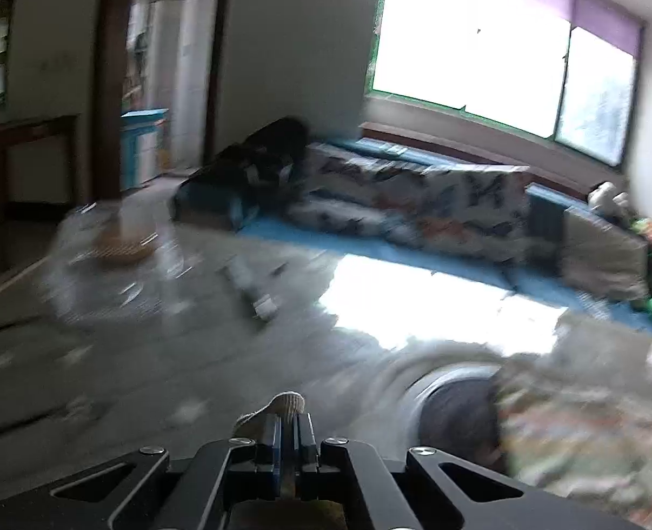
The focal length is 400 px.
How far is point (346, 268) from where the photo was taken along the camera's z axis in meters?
0.544

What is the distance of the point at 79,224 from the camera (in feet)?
1.179

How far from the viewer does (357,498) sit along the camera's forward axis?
74 mm

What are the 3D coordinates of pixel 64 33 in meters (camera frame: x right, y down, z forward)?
(-1.576, -1.573, 1.848)

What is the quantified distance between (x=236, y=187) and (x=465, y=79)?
6.548 feet

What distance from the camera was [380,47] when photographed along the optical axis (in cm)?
248.5

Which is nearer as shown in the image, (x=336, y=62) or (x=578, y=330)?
(x=578, y=330)

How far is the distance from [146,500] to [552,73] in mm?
3237

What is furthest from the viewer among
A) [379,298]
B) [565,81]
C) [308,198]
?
[565,81]

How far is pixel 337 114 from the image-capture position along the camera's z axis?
6.546ft

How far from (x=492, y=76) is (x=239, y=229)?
2.202m

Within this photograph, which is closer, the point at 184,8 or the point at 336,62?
the point at 336,62

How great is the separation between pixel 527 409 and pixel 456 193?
1.633m

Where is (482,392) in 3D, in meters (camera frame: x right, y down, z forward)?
(0.151, 0.115, 0.346)

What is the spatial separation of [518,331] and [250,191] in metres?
1.164

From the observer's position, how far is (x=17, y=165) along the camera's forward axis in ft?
7.028

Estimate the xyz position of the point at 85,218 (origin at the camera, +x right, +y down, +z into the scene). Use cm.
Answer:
(-25.5, -5.9, 37.6)

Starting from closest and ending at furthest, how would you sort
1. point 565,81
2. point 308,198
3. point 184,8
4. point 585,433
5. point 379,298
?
point 585,433, point 379,298, point 308,198, point 565,81, point 184,8

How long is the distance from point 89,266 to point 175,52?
408.5cm

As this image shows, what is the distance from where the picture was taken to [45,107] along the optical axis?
202.1cm

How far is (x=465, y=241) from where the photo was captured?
1.788 metres

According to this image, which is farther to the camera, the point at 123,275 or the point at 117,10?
the point at 117,10

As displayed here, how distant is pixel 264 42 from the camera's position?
1.863 m
